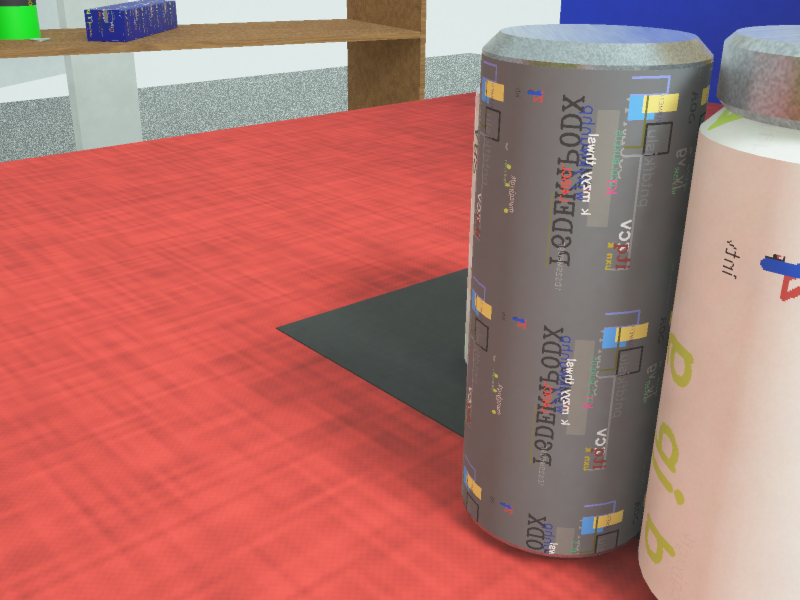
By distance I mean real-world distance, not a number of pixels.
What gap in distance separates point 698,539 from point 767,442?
32 mm

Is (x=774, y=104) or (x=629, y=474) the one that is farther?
(x=629, y=474)

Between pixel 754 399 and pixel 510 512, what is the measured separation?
0.252ft

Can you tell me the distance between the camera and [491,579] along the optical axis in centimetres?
22.6

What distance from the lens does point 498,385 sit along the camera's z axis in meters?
0.218

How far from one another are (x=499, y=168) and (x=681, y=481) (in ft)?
0.270

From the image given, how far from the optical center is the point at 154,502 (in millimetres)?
255

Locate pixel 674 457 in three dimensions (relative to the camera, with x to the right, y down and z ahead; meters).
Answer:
(0.063, 0.036, 0.197)

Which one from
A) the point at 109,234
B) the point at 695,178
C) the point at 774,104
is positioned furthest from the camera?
the point at 109,234

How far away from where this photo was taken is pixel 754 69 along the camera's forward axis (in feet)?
0.532

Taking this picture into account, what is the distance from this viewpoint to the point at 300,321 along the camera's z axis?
37.5 centimetres

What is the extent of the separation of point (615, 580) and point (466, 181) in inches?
15.91

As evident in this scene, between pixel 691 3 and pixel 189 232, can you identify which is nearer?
pixel 189 232

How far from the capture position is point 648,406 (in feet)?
0.712

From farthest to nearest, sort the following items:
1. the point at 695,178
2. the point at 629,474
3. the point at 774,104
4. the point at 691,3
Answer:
the point at 691,3 → the point at 629,474 → the point at 695,178 → the point at 774,104

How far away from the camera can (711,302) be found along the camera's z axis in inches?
7.01

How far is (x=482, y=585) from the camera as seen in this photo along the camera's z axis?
0.734ft

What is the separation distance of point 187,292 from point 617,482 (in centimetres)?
24.7

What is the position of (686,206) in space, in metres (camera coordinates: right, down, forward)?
(0.067, -0.022, 0.201)

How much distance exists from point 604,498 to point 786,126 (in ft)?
0.344

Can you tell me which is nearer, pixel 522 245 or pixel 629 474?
pixel 522 245

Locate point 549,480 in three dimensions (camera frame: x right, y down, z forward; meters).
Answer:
(0.038, 0.046, 0.219)

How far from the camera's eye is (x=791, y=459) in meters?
0.174
